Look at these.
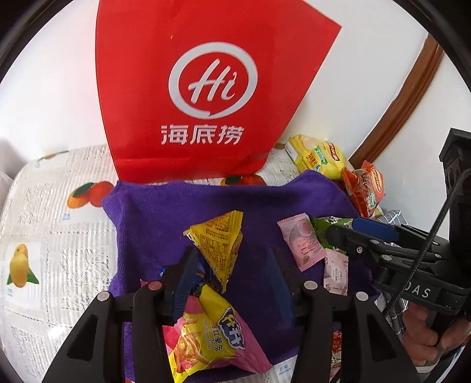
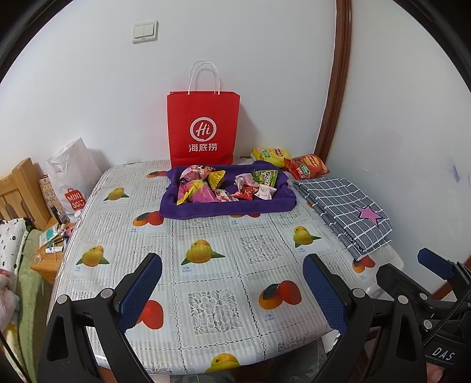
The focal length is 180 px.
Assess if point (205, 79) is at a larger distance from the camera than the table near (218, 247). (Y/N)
Y
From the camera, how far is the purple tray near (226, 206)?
approx. 43.9 cm
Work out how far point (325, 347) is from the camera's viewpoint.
approx. 28.4 cm
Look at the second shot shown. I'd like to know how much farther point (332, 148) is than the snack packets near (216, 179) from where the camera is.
approx. 25.4 cm
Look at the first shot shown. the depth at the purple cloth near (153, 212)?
approx. 19.7 cm
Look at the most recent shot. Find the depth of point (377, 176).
approx. 53.1 cm
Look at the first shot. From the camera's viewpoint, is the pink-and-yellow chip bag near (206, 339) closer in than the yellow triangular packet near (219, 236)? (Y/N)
Y
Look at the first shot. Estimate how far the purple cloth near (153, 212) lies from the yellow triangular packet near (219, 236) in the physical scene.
approx. 9.4 cm
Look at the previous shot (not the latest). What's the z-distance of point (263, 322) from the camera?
approx. 17.0 cm
